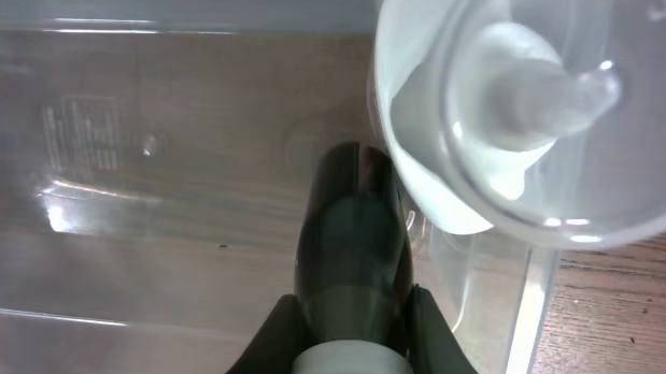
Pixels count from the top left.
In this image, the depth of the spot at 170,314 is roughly 215 millimetres.
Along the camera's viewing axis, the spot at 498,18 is 152 millimetres out.
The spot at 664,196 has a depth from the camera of 172 millimetres.
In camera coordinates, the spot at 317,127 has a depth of 178 millimetres.
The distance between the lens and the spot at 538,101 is 164 millimetres.
